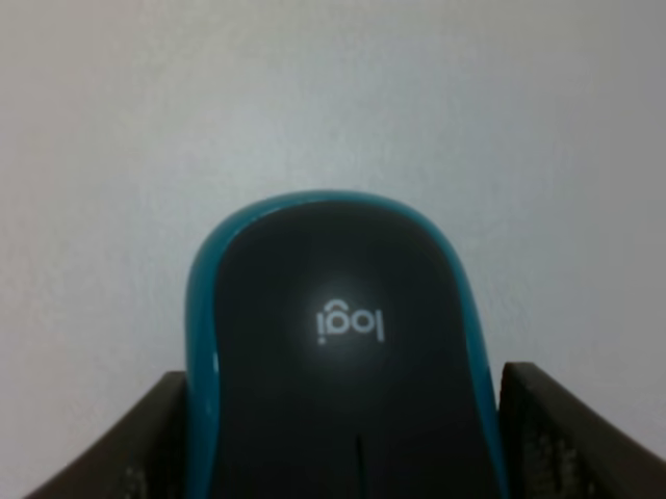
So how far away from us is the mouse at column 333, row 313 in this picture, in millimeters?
That's 106 mm.

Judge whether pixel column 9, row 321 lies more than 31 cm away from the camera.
no

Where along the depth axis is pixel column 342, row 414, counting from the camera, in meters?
The depth is 0.100 m.

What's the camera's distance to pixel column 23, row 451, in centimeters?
12.6 cm from the camera.

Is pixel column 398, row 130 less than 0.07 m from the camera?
no

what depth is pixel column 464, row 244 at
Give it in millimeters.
Maybe 153 mm.

